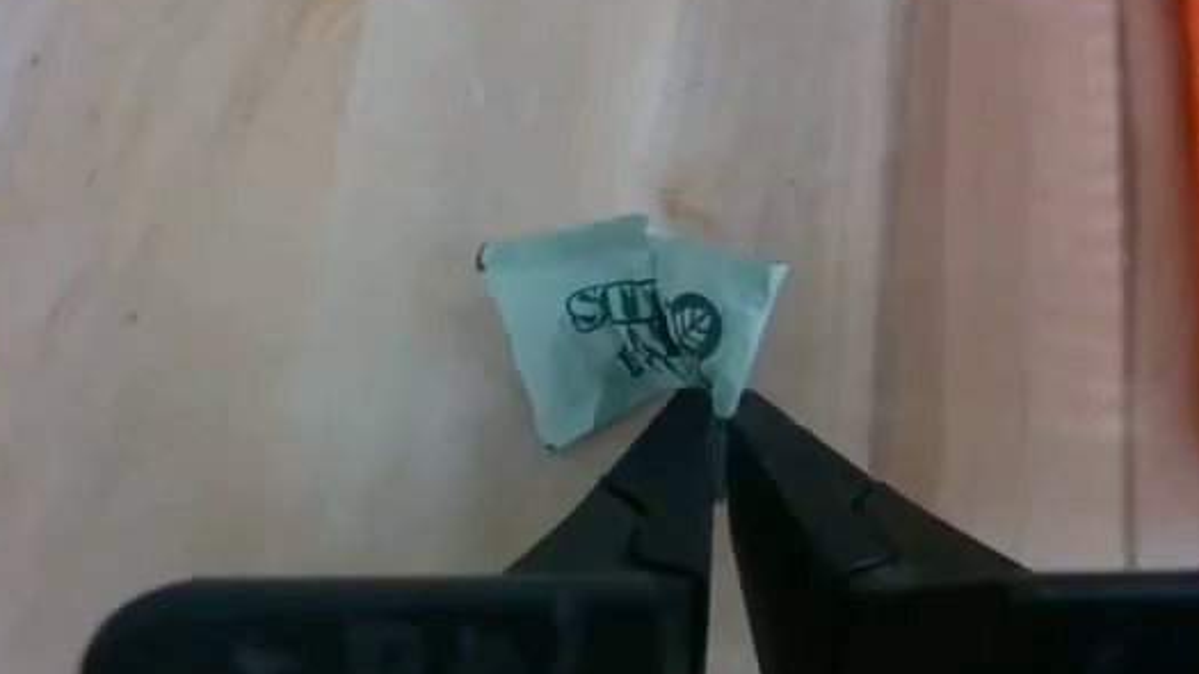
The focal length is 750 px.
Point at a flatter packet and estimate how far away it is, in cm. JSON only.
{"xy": [633, 307], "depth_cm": 10.5}
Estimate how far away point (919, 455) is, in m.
0.11
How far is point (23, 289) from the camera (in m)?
0.10
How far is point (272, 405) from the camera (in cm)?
10.3
